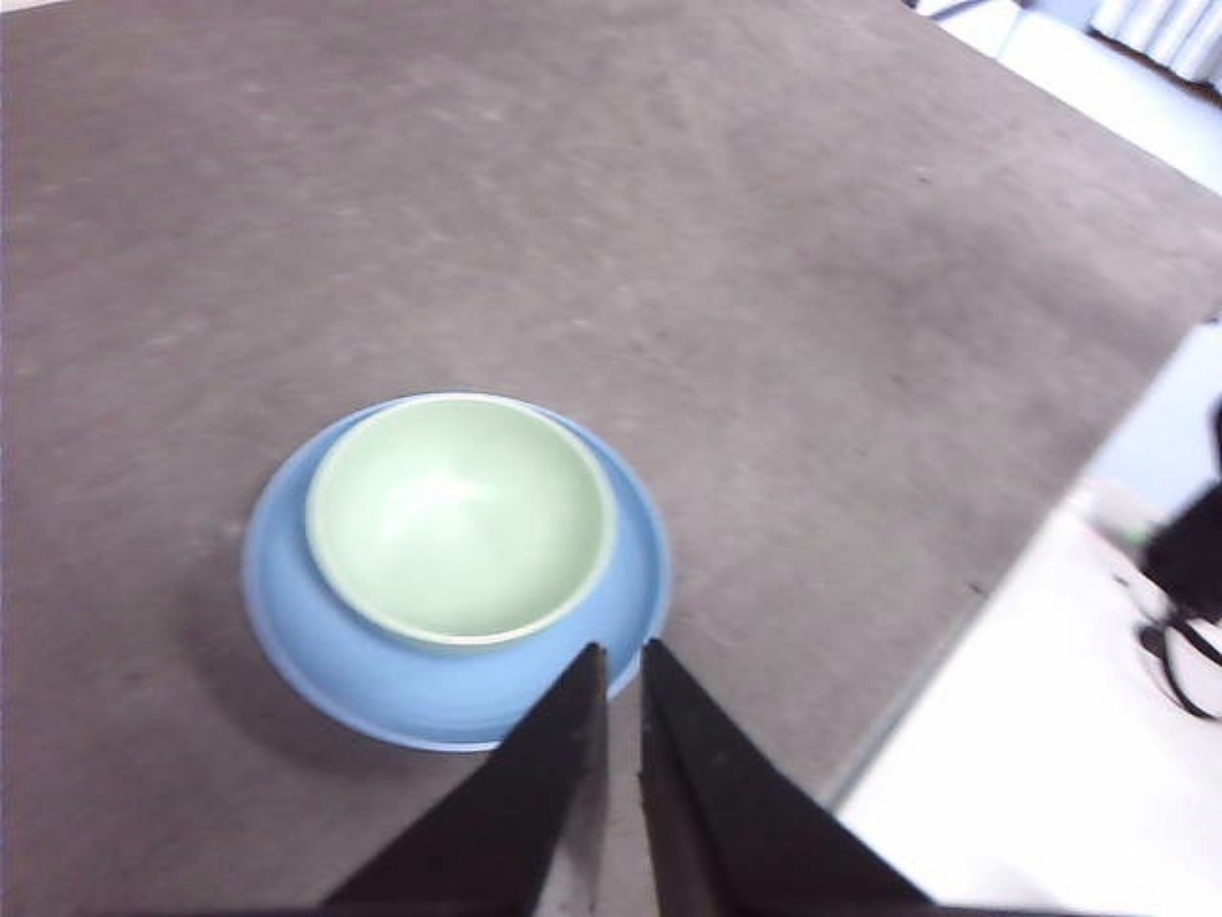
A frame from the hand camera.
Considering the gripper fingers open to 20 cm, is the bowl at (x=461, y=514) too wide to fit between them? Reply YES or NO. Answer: NO
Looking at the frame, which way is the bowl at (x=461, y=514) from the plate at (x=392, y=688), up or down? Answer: up
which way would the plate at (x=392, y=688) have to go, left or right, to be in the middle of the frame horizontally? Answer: right
